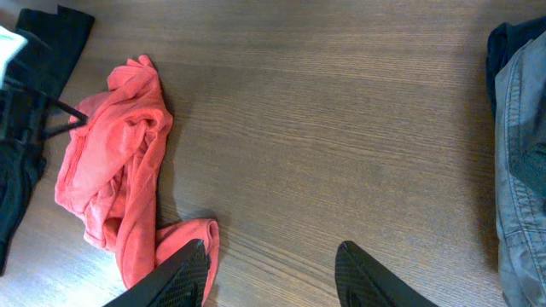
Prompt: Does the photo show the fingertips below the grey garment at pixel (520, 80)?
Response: yes

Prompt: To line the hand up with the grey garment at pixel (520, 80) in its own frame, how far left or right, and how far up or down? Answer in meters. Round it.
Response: 0.21 right, then 0.03 up

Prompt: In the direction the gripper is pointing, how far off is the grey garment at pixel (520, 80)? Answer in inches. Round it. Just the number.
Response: 7

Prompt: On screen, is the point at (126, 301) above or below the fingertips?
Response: below

